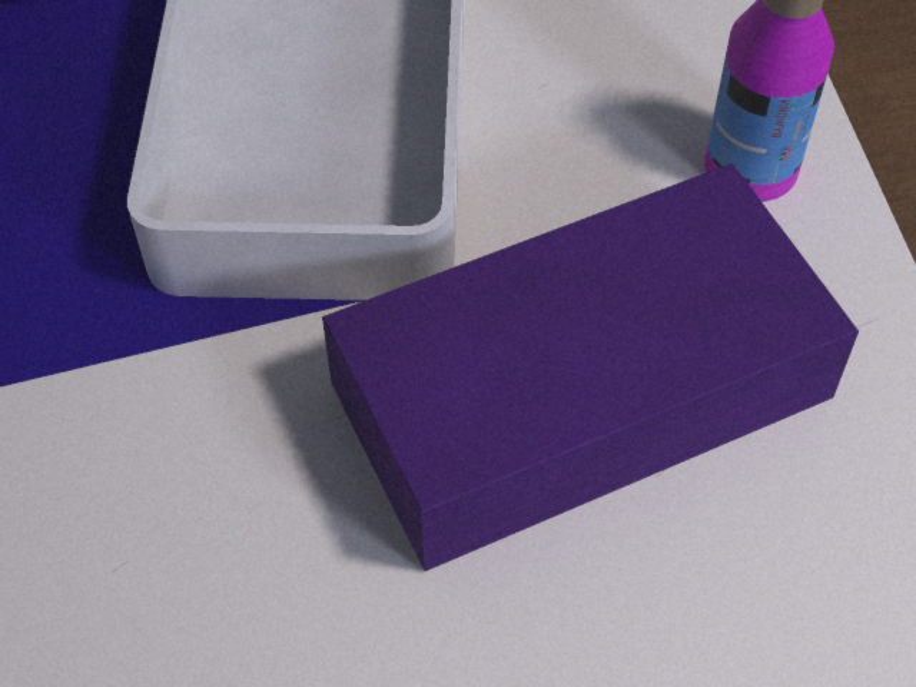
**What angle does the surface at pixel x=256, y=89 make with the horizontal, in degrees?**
About 0°

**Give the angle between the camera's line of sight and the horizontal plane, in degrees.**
About 56°

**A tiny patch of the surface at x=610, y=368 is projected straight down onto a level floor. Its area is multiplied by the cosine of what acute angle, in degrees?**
About 0°

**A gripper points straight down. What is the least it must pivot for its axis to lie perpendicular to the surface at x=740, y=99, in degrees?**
About 90°

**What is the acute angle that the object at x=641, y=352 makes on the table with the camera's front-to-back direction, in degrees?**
About 65°

